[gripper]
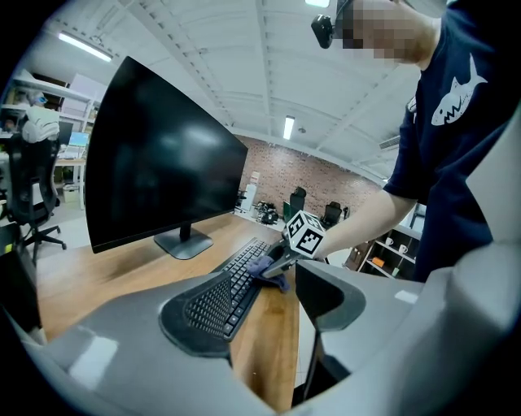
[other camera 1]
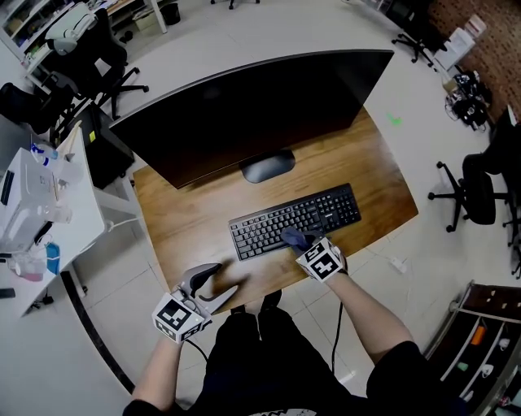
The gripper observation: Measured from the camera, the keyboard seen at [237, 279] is 1.0 feet away.
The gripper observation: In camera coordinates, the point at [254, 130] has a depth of 13.1 feet.
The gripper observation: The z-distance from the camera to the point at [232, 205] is 2.2 feet.
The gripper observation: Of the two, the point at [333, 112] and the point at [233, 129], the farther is the point at [233, 129].
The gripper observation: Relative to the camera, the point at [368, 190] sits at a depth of 12.5 feet.
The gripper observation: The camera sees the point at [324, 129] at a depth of 8.8 feet.
